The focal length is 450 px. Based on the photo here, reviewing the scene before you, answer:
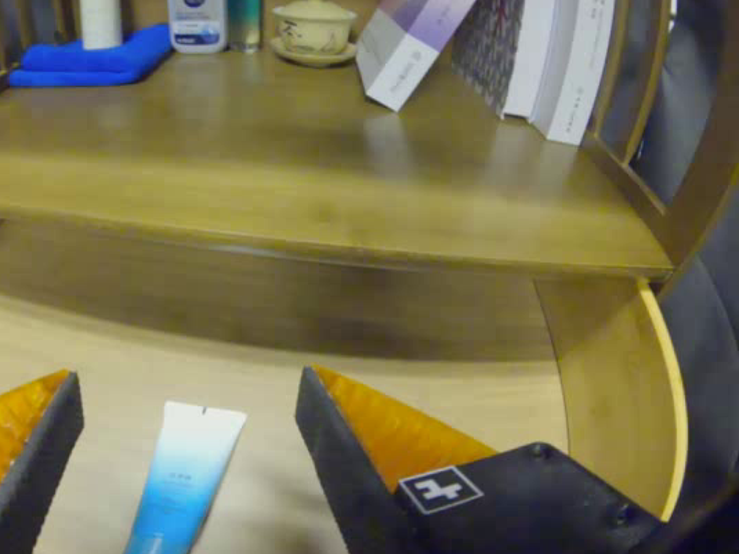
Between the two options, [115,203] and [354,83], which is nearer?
[115,203]

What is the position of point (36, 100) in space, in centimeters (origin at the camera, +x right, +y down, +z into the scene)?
(-26.5, -16.5, 26.0)

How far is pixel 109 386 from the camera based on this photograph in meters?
0.233

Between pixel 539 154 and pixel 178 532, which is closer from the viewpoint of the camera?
pixel 178 532

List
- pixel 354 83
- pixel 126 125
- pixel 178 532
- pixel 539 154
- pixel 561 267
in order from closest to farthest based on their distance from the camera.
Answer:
pixel 178 532 → pixel 561 267 → pixel 126 125 → pixel 539 154 → pixel 354 83

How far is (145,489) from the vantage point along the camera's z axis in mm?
183

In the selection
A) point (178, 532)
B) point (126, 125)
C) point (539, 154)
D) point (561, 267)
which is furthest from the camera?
point (539, 154)

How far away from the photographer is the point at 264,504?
0.686ft

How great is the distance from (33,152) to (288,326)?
0.219 metres

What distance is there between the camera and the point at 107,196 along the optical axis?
0.628 feet

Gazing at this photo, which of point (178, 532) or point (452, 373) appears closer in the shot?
point (178, 532)

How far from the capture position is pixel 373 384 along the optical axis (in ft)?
0.924

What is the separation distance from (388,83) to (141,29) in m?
0.310

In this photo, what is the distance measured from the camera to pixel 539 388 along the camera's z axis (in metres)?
0.302

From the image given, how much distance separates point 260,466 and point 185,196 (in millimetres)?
176

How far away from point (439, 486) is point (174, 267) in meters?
0.295

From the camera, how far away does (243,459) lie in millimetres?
226

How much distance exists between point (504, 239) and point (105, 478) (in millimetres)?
255

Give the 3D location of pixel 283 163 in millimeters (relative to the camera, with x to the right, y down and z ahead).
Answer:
(-47, -74, 242)

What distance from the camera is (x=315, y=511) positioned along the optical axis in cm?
21.3

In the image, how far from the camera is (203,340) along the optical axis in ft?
0.913

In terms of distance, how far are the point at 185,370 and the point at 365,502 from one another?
0.670 feet

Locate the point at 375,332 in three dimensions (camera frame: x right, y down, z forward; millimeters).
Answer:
(6, 45, 317)
